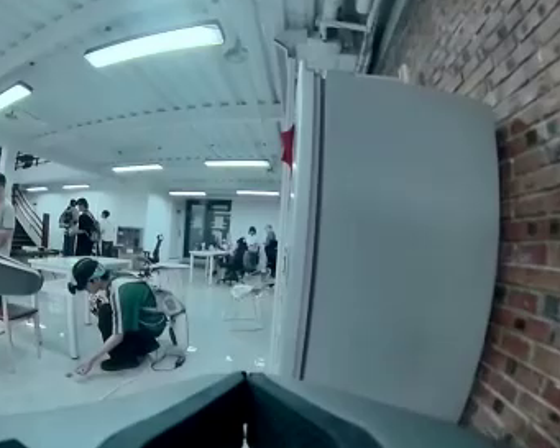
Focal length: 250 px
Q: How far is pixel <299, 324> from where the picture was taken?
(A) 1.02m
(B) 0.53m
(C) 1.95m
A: B
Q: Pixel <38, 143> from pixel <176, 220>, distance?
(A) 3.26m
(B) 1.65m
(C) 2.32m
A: A
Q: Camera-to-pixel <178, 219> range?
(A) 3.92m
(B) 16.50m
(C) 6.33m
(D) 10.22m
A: A
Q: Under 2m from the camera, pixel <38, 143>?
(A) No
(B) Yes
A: A
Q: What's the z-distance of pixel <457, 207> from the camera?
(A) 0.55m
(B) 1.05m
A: A
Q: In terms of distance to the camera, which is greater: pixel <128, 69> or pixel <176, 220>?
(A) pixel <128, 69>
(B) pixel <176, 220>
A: B
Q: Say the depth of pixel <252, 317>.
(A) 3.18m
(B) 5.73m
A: A
